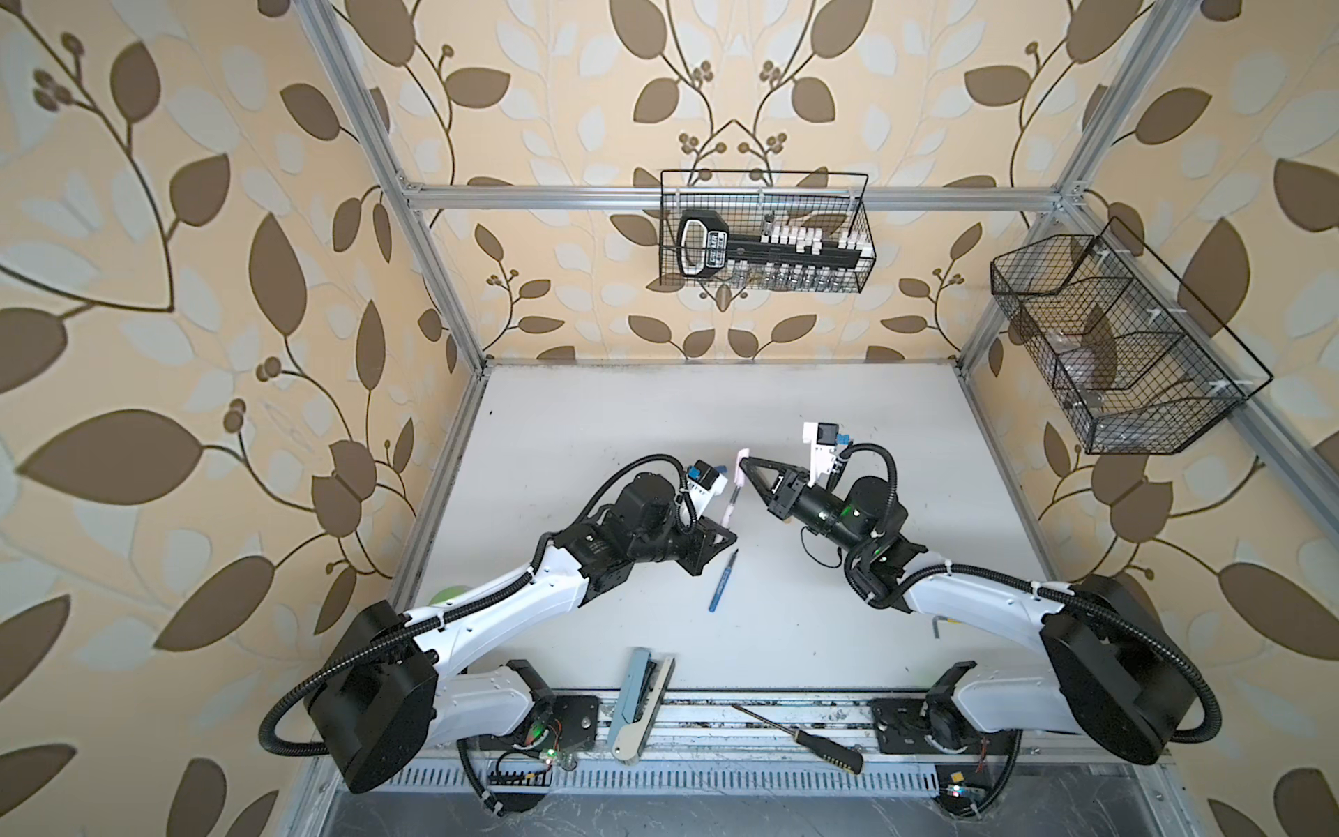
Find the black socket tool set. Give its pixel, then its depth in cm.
(705, 245), 84.8 cm
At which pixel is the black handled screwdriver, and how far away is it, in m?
(842, 757), 0.705 m
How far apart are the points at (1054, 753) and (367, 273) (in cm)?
129.4
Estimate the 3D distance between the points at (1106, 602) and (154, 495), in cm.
93.1
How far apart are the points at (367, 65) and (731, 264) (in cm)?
64.2
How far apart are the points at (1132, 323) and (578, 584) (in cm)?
86.0
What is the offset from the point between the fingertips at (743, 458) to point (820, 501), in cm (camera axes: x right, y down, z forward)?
9.8, 5.3, -6.5
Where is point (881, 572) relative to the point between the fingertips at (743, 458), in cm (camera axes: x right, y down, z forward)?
15.9, 13.0, -12.5
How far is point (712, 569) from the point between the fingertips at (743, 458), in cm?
25.5
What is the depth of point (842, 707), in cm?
77.3
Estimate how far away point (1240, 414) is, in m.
0.611
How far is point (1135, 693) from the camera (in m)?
0.422
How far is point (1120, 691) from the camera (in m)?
0.423
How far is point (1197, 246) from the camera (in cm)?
69.6
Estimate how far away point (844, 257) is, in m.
0.837
